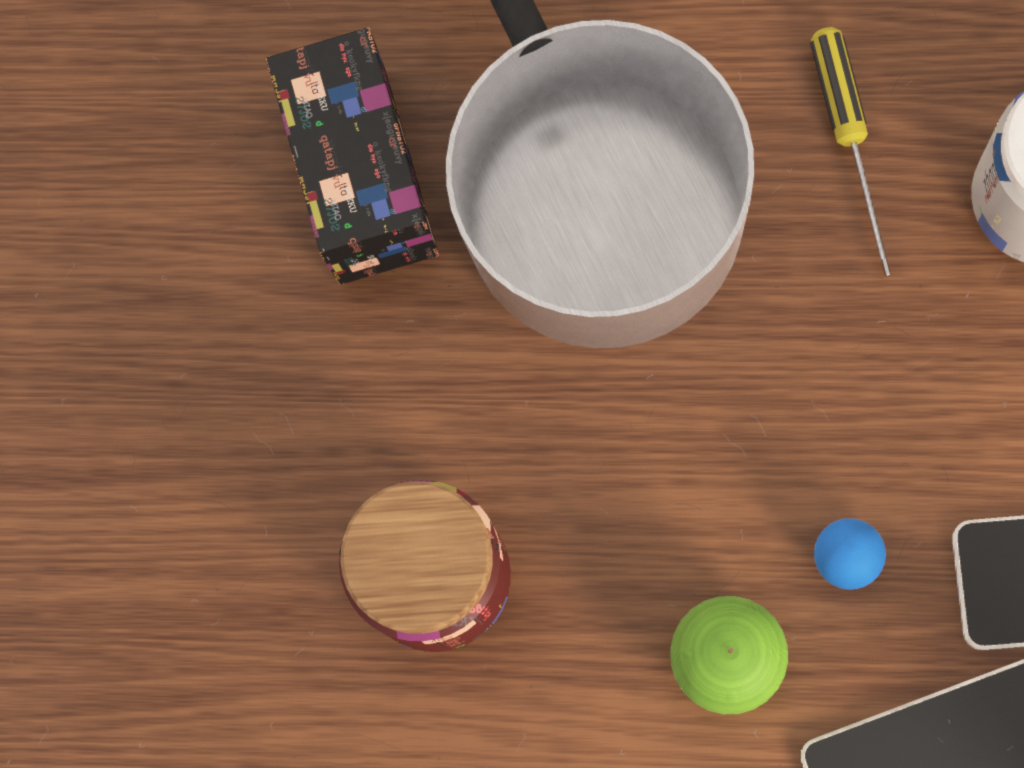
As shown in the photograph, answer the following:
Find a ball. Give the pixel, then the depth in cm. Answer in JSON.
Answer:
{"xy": [849, 553], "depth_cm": 120.6}

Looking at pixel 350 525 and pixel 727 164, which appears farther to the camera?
pixel 727 164

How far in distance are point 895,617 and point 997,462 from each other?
107mm

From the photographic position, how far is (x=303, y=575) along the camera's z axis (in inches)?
49.80

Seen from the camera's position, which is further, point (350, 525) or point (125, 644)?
point (125, 644)

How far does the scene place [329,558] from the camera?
1.27m

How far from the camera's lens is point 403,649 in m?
1.25

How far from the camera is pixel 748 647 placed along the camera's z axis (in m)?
1.18

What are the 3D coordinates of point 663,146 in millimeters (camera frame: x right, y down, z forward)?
(90, -141, 1295)

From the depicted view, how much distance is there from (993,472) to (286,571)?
0.41 meters

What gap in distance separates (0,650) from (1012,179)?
0.63m

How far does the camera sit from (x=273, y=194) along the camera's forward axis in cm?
131.0

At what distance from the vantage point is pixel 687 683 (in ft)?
3.92

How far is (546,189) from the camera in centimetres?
129.5

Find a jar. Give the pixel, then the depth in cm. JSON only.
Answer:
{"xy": [425, 566], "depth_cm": 115.2}

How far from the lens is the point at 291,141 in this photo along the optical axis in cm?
123.3

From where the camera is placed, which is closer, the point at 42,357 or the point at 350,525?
the point at 350,525

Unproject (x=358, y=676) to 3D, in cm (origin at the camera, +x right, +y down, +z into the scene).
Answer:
(-8.8, 16.8, 125.2)

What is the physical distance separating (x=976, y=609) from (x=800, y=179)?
271 mm
